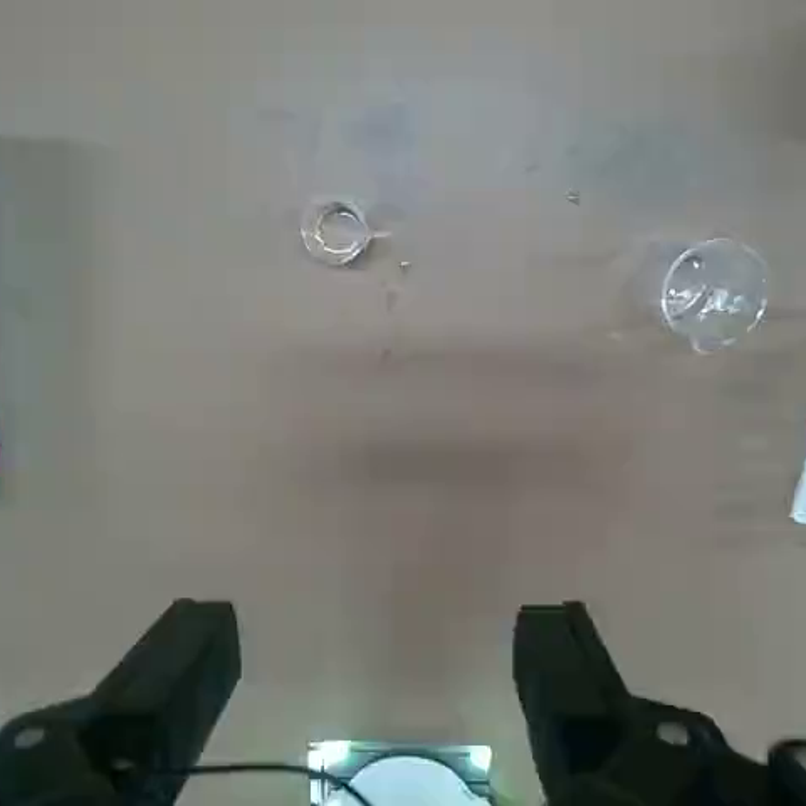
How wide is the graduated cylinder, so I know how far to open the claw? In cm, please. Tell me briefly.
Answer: The physical width of the graduated cylinder comes out to 9.2 cm.
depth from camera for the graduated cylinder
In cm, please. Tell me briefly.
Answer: The estimated depth of the graduated cylinder from the camera is 55.8 cm.
